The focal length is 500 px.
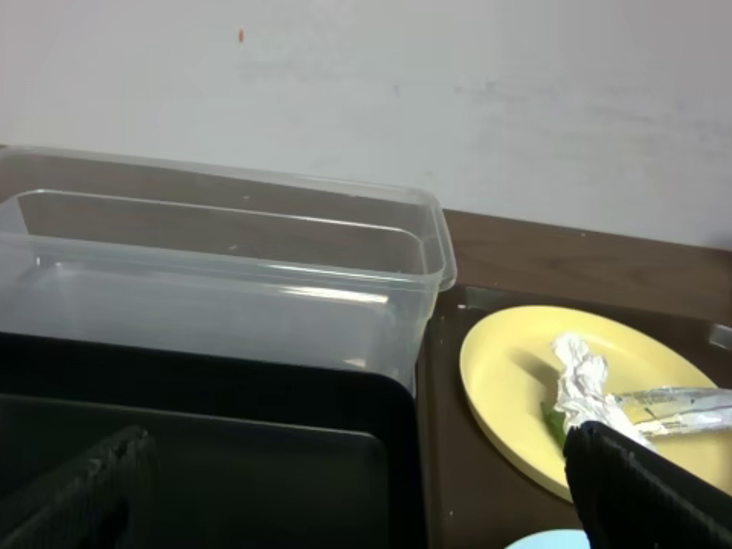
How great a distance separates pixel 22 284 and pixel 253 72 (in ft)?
1.18

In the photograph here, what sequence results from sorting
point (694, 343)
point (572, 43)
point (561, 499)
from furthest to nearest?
point (572, 43)
point (694, 343)
point (561, 499)

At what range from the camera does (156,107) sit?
22.56 inches

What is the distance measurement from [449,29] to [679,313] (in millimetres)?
361

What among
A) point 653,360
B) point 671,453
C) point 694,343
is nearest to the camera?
point 671,453

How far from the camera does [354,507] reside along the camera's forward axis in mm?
258

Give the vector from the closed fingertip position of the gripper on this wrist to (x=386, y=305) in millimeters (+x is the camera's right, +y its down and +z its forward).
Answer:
(13, -17, 181)

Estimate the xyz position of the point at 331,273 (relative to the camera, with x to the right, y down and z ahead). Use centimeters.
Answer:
(-1.8, 0.0, 26.3)

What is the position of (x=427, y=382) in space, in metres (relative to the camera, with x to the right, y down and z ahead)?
(0.043, 0.074, 0.344)

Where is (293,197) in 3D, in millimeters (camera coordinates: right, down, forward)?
(-57, -60, 386)

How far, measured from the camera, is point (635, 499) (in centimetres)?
7.0

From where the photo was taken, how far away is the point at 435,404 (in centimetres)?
32.7

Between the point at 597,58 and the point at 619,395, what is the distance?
1.210 ft

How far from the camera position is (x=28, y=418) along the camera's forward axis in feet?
0.92

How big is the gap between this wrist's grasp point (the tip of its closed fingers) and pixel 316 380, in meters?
0.20

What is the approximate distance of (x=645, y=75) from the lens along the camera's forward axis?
1.700 ft

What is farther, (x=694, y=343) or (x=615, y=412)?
(x=694, y=343)

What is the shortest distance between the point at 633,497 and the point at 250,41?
0.56m

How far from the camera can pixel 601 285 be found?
497mm

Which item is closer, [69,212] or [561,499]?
[561,499]

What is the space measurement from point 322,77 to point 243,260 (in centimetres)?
35.1

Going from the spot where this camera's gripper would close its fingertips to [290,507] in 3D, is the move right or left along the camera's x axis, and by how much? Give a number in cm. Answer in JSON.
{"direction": "left", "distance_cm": 3.7}

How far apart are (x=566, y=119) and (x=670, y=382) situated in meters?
0.31

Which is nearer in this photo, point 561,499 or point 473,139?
point 561,499

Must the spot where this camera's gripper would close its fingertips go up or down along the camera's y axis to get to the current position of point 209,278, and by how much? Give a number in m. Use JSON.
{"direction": "up", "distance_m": 0.032}

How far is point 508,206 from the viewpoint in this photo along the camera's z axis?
1.976 feet

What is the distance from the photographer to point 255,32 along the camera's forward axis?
0.52 m
